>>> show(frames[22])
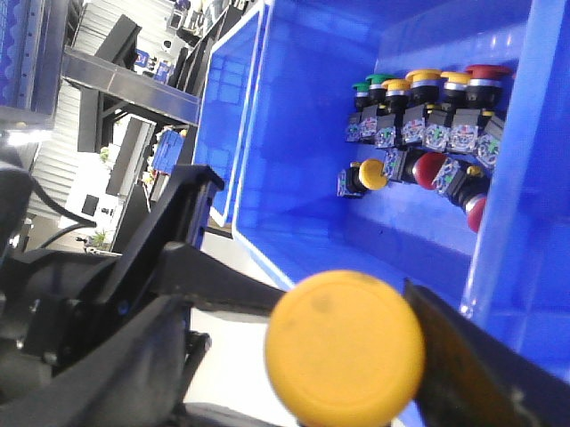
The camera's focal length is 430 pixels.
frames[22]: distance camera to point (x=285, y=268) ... 15.3 inches
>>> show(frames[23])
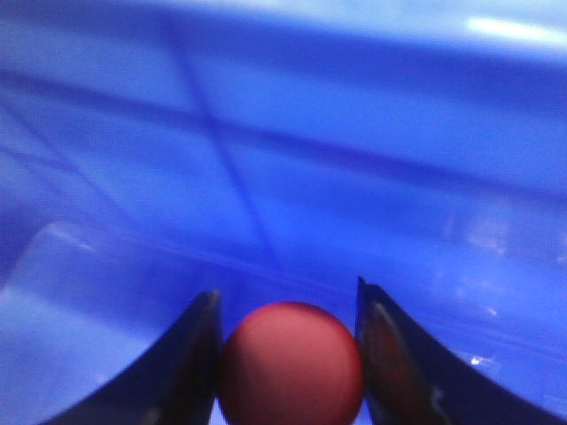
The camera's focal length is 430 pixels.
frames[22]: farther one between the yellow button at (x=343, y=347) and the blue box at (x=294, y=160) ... the blue box
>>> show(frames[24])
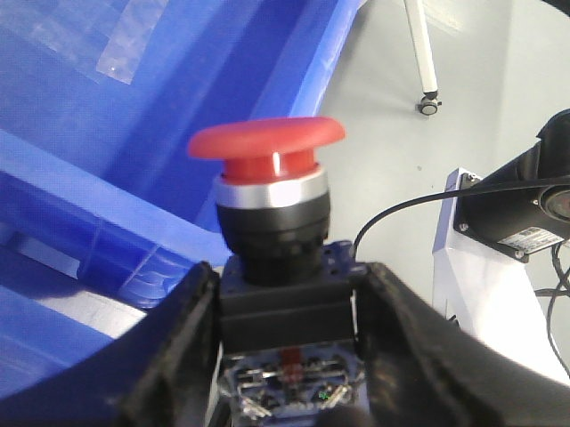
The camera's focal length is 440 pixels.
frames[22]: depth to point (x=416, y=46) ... 19.8 inches
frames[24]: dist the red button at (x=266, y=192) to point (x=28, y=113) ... 11.2 inches
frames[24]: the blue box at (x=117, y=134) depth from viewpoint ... 13.5 inches
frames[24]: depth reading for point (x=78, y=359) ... 6.0 inches
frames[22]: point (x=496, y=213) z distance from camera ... 7.5 inches
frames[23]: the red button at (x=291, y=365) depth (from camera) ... 4.7 inches
